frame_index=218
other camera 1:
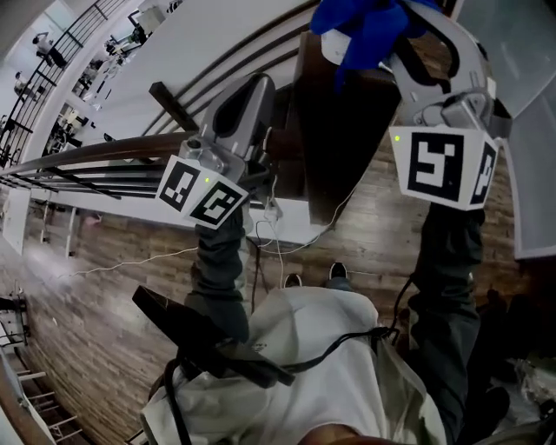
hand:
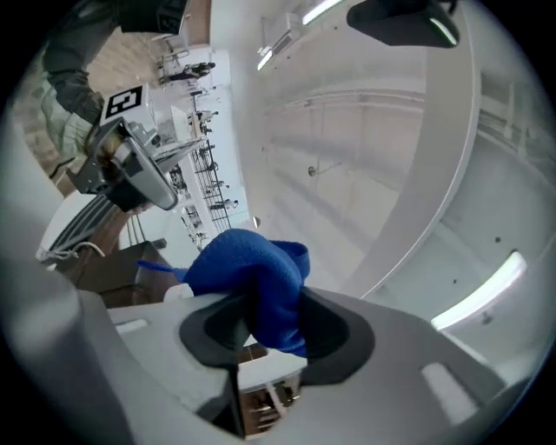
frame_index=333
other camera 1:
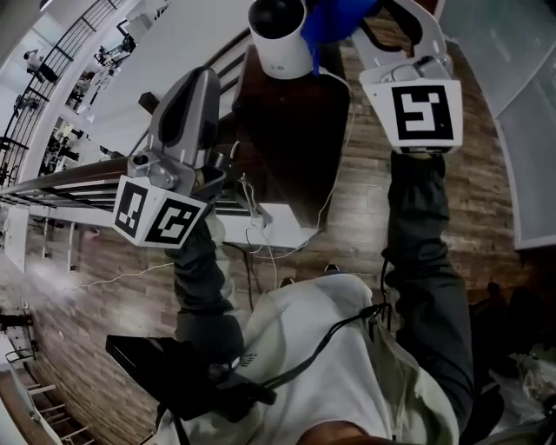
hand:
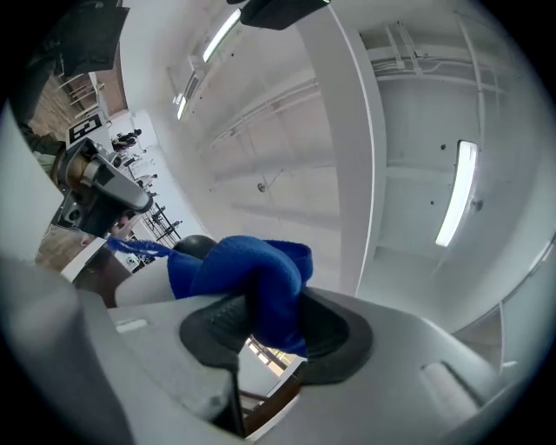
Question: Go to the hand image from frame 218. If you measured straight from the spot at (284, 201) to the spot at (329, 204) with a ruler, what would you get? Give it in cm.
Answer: Measured point to point, the spot at (284, 201) and the spot at (329, 204) are 251 centimetres apart.

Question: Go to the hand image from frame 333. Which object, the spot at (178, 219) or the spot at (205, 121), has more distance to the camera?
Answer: When the spot at (178, 219) and the spot at (205, 121) are compared by camera distance, the farther is the spot at (178, 219).

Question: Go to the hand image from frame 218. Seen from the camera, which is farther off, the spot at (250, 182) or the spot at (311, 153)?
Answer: Between the spot at (250, 182) and the spot at (311, 153), the one lying at greater depth is the spot at (250, 182).

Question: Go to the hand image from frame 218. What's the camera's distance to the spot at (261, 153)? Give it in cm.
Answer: The z-distance from the camera to the spot at (261, 153) is 588 centimetres.

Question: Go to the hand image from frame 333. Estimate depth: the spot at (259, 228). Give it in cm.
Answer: Along the camera's viewing axis, the spot at (259, 228) is 490 centimetres out.

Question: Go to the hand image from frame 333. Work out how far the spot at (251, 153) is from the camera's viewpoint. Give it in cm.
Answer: The z-distance from the camera to the spot at (251, 153) is 317 centimetres.

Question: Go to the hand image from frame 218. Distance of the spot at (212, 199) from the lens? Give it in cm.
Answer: The distance between the lens and the spot at (212, 199) is 667 centimetres.

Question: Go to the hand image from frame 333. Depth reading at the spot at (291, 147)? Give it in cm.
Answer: The depth at the spot at (291, 147) is 248 centimetres.

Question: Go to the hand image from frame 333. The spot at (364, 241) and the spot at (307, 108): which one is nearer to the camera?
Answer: Of the spot at (364, 241) and the spot at (307, 108), the lower depth value goes to the spot at (364, 241).

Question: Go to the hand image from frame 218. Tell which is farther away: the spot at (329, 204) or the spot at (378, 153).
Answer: Between the spot at (378, 153) and the spot at (329, 204), the one that lies farther from the camera is the spot at (329, 204).

